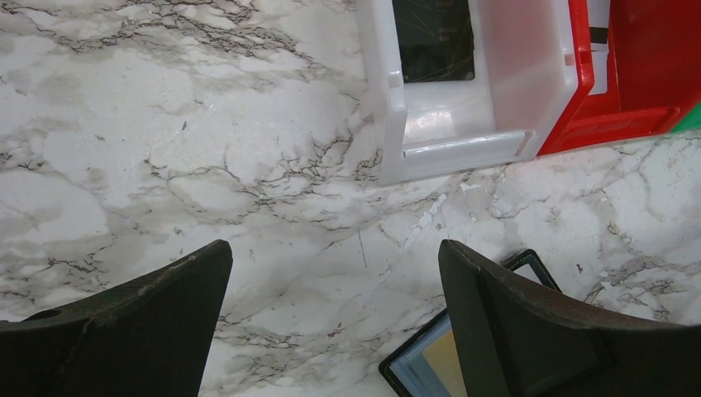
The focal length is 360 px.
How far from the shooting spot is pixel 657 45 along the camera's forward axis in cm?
26.3

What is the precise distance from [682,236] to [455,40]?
0.281 metres

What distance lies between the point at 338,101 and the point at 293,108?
34mm

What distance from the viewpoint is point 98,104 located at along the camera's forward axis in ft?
0.793

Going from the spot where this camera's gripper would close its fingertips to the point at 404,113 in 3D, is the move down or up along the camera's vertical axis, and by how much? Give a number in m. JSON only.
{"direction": "up", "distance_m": 0.068}

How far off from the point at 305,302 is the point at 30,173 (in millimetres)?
206

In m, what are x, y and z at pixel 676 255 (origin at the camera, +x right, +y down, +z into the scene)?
(0.300, 0.049, 0.330)

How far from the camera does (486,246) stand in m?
0.296

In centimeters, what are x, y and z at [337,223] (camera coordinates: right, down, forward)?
(-1.2, 1.6, 27.4)

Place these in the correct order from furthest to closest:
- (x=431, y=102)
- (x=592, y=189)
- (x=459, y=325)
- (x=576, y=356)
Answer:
(x=592, y=189), (x=431, y=102), (x=459, y=325), (x=576, y=356)

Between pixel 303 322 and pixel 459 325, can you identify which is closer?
pixel 459 325

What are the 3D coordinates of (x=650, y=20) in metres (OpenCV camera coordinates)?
(0.220, -0.135, 0.263)

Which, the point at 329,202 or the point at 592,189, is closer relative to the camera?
the point at 329,202

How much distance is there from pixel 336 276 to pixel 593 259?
0.752ft

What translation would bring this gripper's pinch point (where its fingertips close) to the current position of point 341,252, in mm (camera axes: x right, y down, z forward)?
(-2, 19, 126)

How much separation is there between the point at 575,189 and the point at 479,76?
5.13 inches

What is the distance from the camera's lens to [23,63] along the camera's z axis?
233 millimetres

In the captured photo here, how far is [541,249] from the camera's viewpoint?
12.01 inches

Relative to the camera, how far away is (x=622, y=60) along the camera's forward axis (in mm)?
294

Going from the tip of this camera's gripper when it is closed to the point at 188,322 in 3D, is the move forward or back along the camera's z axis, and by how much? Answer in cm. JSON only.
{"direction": "back", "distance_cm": 4.1}

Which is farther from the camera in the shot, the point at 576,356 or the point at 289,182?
the point at 289,182

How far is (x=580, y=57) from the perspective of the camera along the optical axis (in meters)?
0.213

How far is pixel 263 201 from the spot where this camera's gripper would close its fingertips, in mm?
130

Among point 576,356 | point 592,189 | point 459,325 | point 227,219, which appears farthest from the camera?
point 592,189

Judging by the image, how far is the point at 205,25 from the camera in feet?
0.822

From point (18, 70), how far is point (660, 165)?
1.668ft

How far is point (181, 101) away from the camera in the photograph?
0.822ft
